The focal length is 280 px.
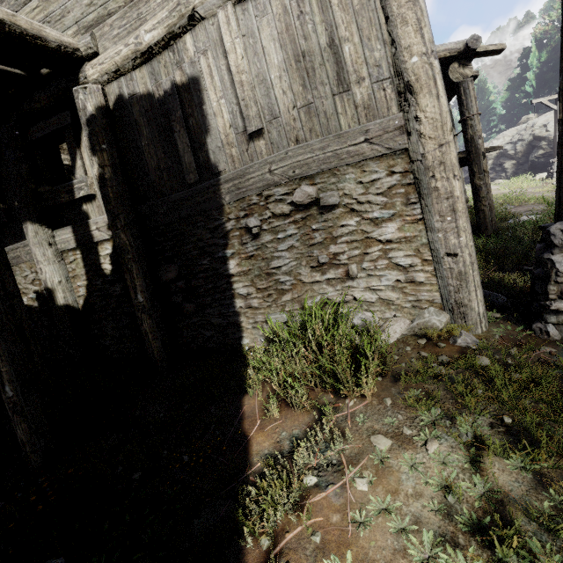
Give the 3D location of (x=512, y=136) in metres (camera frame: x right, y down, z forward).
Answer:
(20.29, -12.72, 24.73)

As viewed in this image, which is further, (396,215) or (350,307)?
(350,307)

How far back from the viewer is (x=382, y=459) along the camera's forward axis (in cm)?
225

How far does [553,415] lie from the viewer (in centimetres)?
223

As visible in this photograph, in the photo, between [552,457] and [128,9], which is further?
[128,9]

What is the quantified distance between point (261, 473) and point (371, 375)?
53.7 inches

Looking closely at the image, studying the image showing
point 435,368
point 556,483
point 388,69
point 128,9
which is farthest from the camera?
point 128,9

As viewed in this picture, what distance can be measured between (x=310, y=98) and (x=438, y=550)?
4518 millimetres

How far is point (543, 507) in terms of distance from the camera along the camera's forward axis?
5.62 ft

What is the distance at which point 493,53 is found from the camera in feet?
24.9

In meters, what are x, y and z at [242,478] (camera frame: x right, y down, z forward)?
(-0.33, 1.68, 2.40)

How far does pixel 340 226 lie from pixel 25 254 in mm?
6563

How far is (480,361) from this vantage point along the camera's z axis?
3012 mm

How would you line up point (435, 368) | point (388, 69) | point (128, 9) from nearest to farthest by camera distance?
point (435, 368) → point (388, 69) → point (128, 9)

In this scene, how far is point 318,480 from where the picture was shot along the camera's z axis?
7.30 feet

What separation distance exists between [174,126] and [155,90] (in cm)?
71

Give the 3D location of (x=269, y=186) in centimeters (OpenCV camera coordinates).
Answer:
(-17, -139, 413)

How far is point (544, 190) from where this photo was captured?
41.1ft

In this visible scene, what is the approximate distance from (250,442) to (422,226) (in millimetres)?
3249

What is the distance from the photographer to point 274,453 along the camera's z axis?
102 inches

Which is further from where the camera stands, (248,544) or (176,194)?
(176,194)

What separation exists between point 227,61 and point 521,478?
546 cm

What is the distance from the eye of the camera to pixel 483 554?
1.61 metres
